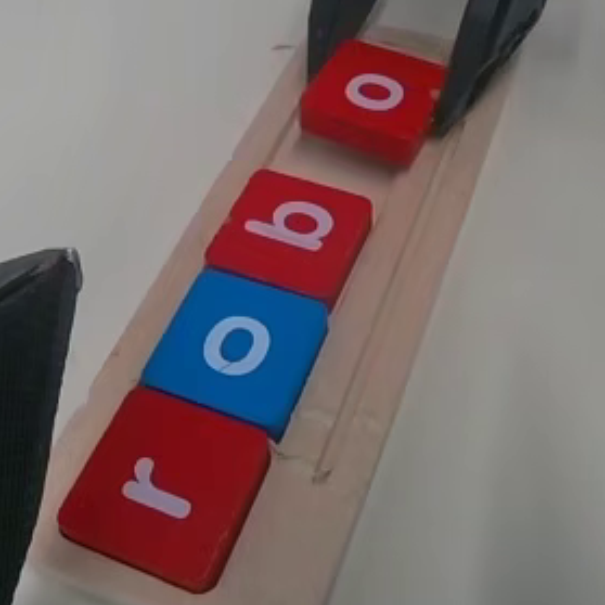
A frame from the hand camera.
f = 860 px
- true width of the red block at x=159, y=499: 1.2 inches
